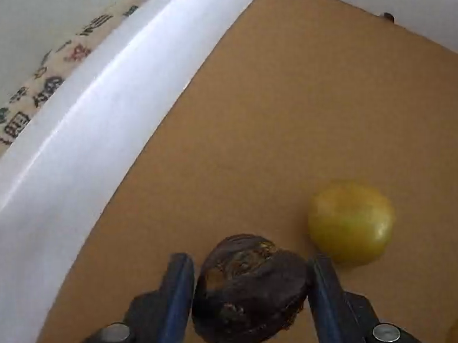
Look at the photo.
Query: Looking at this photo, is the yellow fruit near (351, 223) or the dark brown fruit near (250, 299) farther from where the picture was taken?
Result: the yellow fruit
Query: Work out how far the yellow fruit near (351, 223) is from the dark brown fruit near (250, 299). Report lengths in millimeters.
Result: 102mm
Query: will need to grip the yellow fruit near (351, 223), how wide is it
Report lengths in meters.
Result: 0.050m
